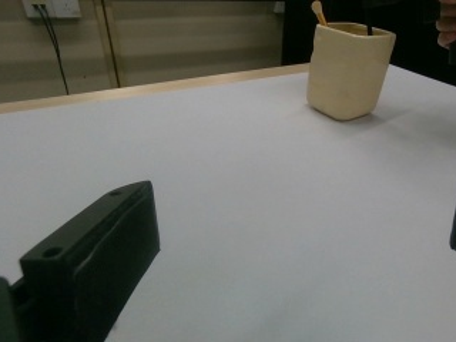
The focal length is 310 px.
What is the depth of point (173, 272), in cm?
19.9
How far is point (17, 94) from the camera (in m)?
1.19
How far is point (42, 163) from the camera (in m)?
0.28
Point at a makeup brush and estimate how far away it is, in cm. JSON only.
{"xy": [321, 19], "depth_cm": 39.0}
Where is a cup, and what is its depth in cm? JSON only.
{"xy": [352, 53], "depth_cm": 36.3}
